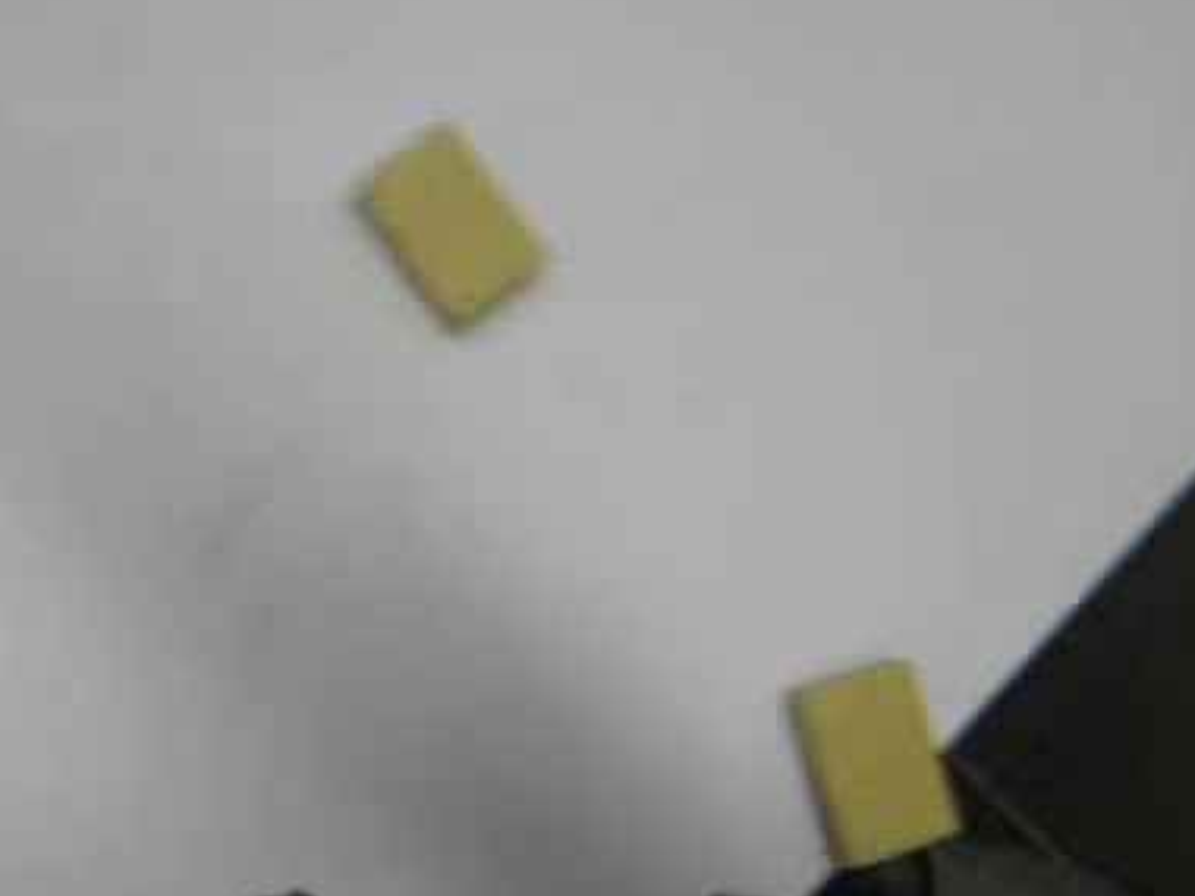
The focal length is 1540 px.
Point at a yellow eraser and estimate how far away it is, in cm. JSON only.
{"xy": [863, 724], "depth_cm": 27.2}
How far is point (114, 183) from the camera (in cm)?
27.7
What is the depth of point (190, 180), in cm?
27.9
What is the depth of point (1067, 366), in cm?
30.1
